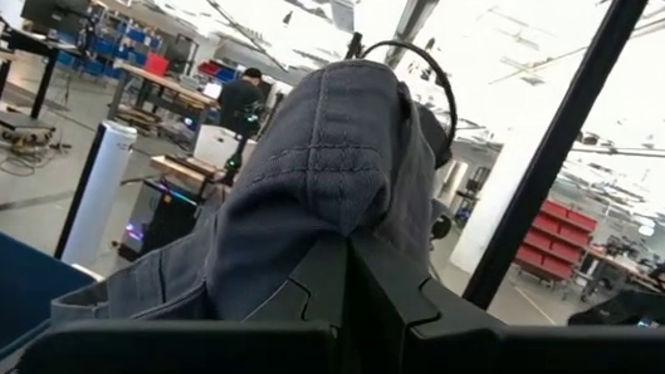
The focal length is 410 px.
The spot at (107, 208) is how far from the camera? It's about 181.1 centimetres away.
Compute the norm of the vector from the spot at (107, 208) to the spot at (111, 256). Around 82.2 centimetres, point to point.
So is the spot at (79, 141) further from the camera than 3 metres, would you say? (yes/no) Yes
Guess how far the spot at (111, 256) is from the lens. 247.4 centimetres.
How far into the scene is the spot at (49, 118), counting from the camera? That's 419.3 centimetres.
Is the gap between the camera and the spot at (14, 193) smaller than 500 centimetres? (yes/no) Yes
